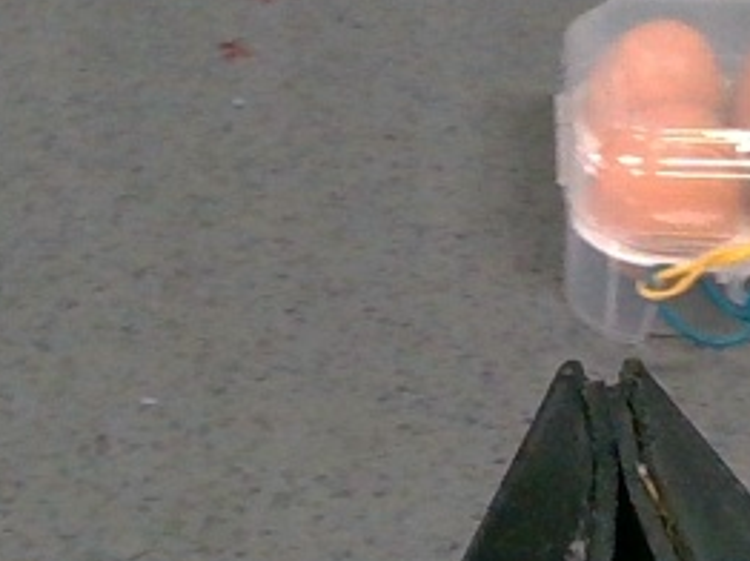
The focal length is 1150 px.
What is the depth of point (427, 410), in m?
0.30
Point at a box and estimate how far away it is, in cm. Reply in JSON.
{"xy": [748, 147], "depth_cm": 30.0}
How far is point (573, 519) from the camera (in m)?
0.08
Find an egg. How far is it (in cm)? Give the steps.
Location: (659, 67)
Endpoints: (591, 79), (716, 62)
Size in pixels = sqrt((716 - 591)^2 + (79 - 62)^2) = 126 px
True size ≈ 3.9 cm
Distance from the camera = focal length * true size / size in pixels = 1150 * 3.9 / 126 = 35.6 cm
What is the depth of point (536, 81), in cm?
43.9
